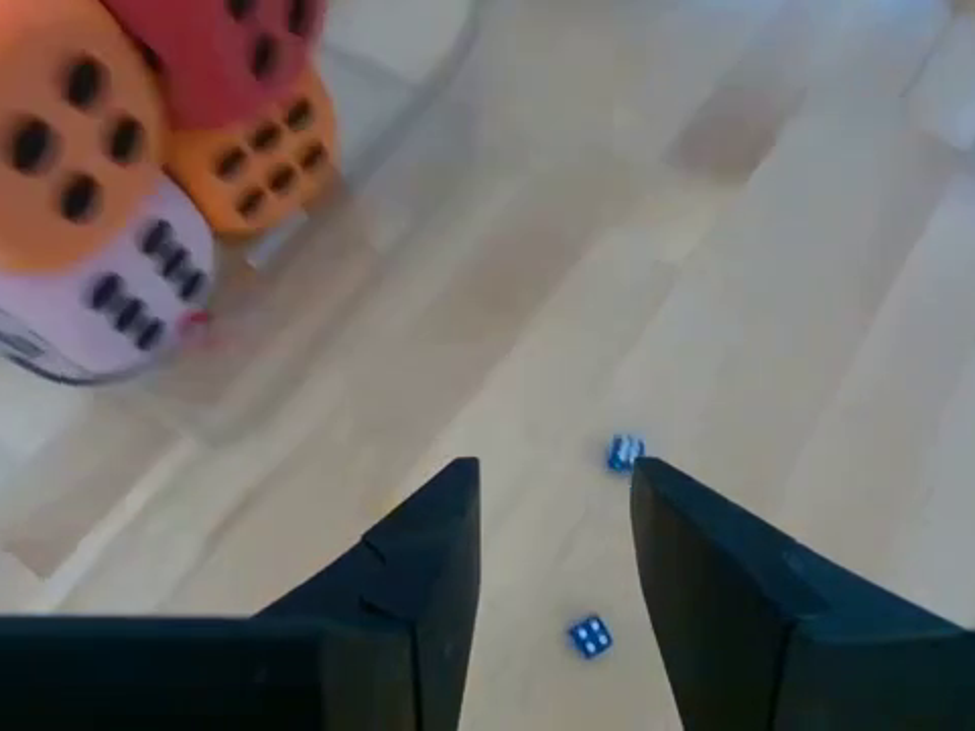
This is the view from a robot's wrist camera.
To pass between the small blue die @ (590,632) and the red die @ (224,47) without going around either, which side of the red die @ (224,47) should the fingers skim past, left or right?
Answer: Right
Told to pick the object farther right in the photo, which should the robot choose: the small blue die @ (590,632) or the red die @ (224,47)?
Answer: The small blue die
